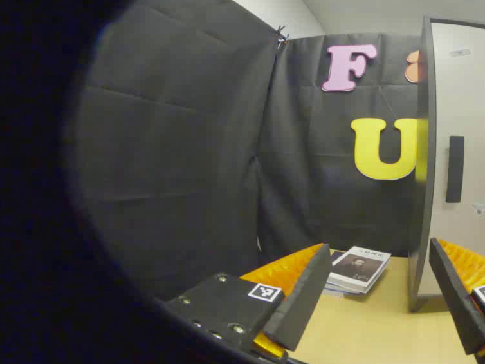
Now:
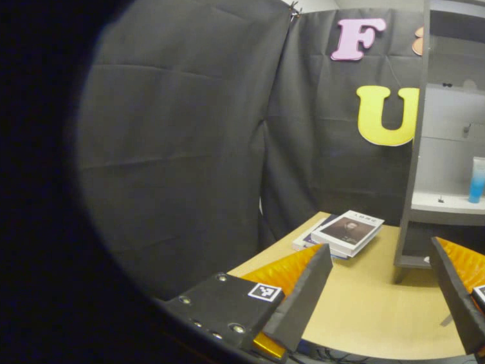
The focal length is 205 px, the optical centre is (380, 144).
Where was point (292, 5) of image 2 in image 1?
[279, 30]
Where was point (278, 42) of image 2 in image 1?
[267, 72]
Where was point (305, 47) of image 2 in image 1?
[294, 77]
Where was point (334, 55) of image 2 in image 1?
[325, 86]
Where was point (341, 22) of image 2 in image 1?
[331, 49]
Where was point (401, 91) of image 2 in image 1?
[397, 123]
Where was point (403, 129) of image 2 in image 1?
[402, 162]
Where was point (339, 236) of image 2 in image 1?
[348, 274]
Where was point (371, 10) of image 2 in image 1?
[360, 35]
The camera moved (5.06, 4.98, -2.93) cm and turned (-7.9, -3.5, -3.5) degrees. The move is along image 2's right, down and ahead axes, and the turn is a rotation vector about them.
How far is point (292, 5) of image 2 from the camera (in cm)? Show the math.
Same point in image 1: (279, 30)
Lens distortion: too large to triangulate
Estimated depth ≈ 109.3 cm
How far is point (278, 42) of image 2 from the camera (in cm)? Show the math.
Same point in image 1: (267, 72)
Lens distortion: too large to triangulate
Estimated depth ≈ 106.5 cm
